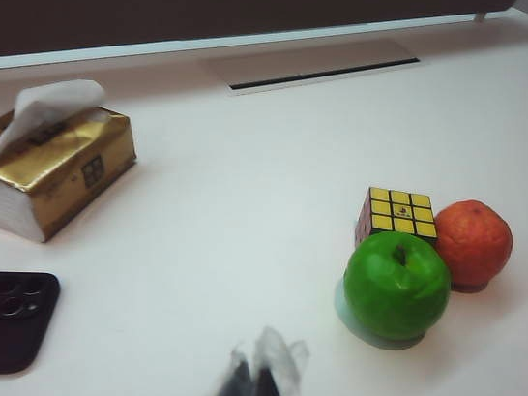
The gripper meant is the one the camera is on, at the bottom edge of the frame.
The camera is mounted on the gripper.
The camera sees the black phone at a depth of 32.3 centimeters.
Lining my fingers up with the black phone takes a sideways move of 19.6 centimeters to the left.
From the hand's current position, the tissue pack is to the left.
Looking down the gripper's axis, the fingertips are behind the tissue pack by 26.8 centimeters.
